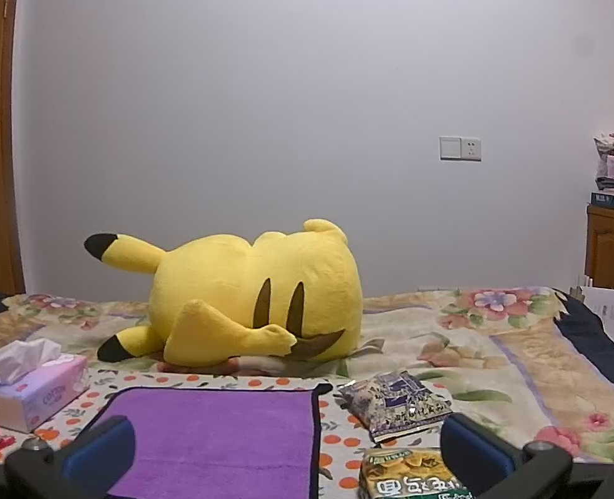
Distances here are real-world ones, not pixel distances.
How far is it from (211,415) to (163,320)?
0.27 metres

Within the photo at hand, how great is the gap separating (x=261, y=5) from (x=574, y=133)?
1446mm

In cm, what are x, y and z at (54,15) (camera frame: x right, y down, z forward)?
(-121.1, -120.3, 183.5)

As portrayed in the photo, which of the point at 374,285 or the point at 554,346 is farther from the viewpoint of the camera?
the point at 374,285

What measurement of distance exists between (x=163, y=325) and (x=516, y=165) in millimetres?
1596

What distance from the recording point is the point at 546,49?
1717 mm

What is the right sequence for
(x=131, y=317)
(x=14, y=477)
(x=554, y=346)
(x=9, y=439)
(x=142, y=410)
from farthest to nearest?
(x=131, y=317), (x=554, y=346), (x=142, y=410), (x=9, y=439), (x=14, y=477)

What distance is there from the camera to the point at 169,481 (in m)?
0.42

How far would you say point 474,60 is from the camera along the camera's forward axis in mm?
1757

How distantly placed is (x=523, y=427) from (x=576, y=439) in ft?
0.27

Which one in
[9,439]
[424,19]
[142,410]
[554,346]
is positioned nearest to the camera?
[9,439]

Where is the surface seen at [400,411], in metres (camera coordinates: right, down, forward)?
(0.119, 0.200, 0.545)

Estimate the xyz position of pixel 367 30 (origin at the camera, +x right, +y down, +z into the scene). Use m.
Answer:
(0.255, -0.919, 1.777)

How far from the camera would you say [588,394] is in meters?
0.62

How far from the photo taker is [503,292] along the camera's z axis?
111.0cm

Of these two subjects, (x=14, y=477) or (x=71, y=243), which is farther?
(x=71, y=243)

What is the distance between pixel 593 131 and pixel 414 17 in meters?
0.92

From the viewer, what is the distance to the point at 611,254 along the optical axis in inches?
62.68

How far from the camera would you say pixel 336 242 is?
837 millimetres

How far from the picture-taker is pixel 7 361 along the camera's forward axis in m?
0.51

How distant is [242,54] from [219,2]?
279 millimetres

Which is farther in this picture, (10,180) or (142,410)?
(10,180)

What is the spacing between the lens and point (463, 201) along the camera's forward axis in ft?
6.03
